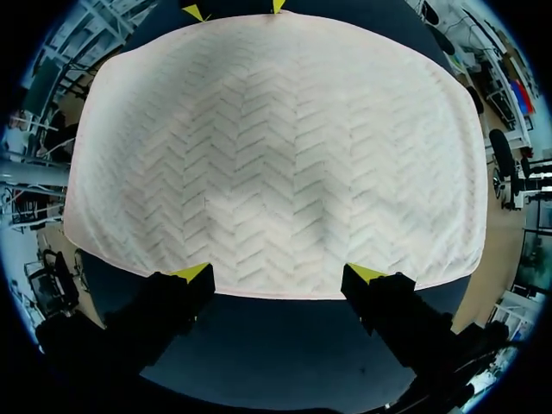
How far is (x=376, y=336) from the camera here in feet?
0.512

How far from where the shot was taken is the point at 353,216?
0.152 m

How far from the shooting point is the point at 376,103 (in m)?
0.150

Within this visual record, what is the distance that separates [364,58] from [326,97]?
0.300ft

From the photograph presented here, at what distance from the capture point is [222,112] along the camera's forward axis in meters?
0.155

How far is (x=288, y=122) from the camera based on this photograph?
0.152m

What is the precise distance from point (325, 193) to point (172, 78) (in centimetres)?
22.5

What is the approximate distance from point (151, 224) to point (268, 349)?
19.1cm

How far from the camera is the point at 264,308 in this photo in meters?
0.157

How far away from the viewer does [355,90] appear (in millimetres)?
151

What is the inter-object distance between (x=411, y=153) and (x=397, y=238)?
0.296 ft

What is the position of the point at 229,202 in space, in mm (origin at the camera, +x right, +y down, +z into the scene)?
(-44, -2, 155)

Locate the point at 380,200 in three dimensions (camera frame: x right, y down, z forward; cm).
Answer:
(9.4, -0.3, 15.1)

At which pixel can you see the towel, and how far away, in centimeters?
(276, 154), 15.3 centimeters

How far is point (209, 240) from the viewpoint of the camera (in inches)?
6.17
